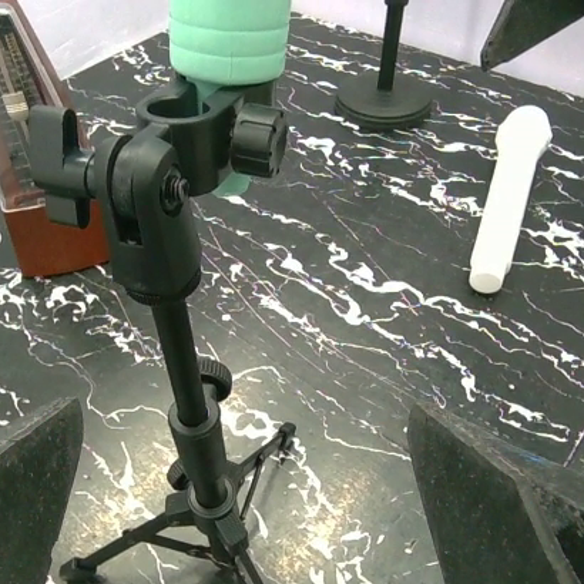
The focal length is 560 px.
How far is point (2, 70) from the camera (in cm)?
38.5
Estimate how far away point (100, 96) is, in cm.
68.5
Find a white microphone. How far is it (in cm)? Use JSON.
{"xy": [523, 136], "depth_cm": 52.2}
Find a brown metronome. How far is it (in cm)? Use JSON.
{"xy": [13, 77], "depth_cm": 38.9}
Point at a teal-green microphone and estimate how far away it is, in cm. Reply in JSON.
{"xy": [225, 42], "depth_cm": 13.9}
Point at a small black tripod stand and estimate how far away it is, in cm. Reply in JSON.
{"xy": [143, 177], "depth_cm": 11.7}
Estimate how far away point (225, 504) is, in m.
0.251
